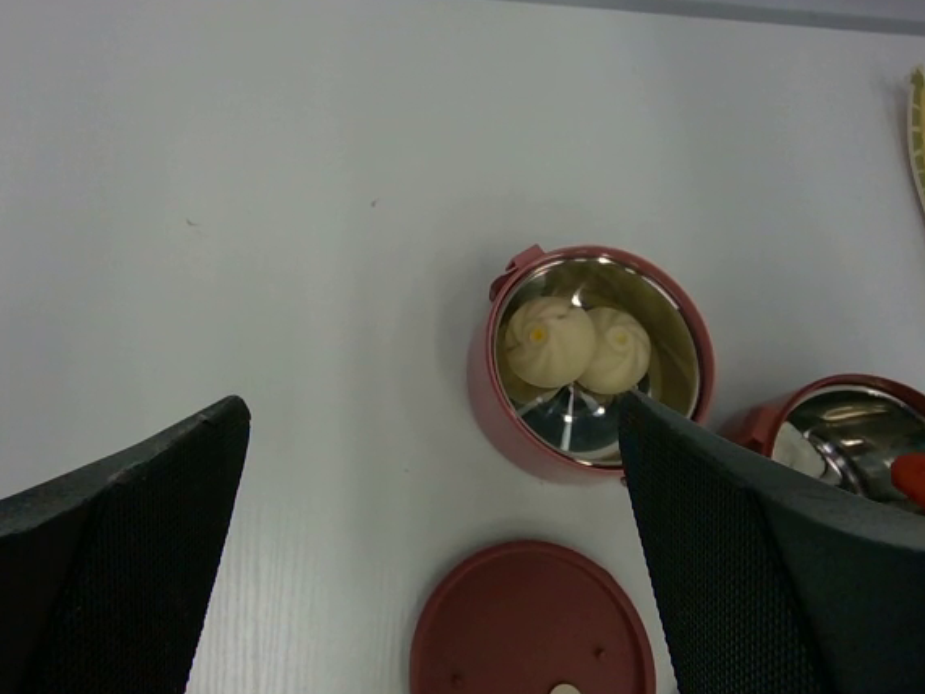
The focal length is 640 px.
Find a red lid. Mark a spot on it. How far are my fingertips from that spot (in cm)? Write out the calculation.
Where the fingertips would meet: pixel (426, 407), depth ≈ 14.9 cm
Red lid: pixel (527, 625), depth ≈ 38.1 cm
Ahead = object depth − fingertip depth = 38.1 − 14.9 = 23.2 cm
Right of the fingertips ≈ 5.8 cm
Down from the fingertips ≈ 16.1 cm
Distance = √(ahead² + right² + down²) = √(23.2² + 5.8² + 16.1²) = 28.8 cm
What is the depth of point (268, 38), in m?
0.509
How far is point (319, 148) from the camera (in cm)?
48.0
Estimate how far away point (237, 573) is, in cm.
37.7
